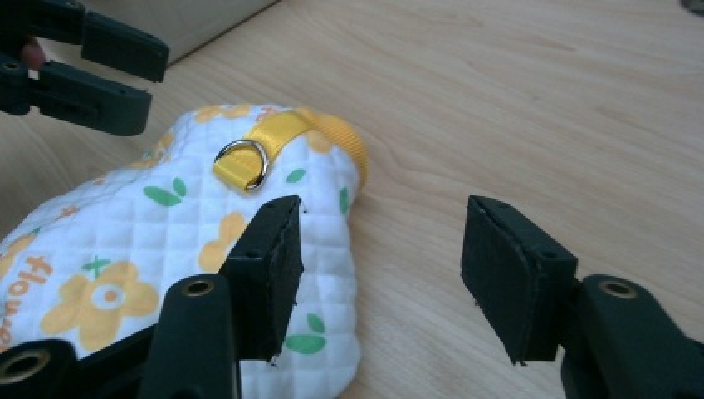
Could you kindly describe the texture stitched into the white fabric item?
The white fabric has a quilted texture with a stitched grid.
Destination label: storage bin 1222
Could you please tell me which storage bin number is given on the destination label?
The destination label gives storage bin 1222.
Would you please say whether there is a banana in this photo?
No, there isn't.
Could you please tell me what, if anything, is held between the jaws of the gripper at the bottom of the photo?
Nothing is held between those jaws, which are open.
Distance, the spot at pixel (185, 47) to the fabric @ (166, 241) in inches? Roughly is fine.
Around 10 in.
